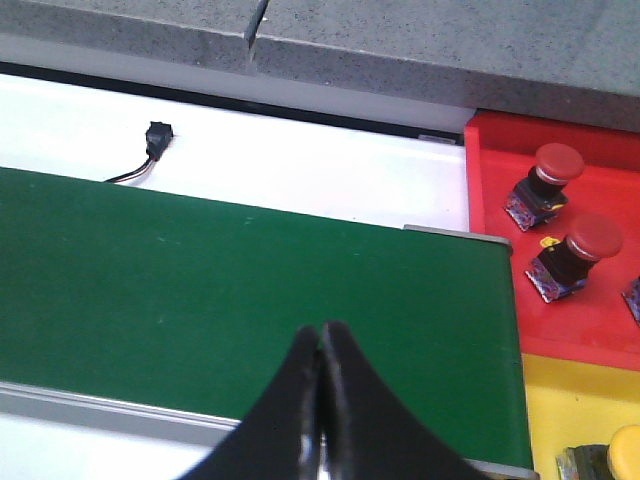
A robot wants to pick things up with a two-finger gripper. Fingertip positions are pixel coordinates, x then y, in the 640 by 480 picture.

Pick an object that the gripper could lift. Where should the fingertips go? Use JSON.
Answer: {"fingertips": [[544, 231], [615, 279]]}

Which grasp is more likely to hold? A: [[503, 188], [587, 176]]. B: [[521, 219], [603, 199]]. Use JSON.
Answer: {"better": "A", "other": "slips"}

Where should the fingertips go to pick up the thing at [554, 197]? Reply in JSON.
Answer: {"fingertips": [[512, 167], [579, 201]]}

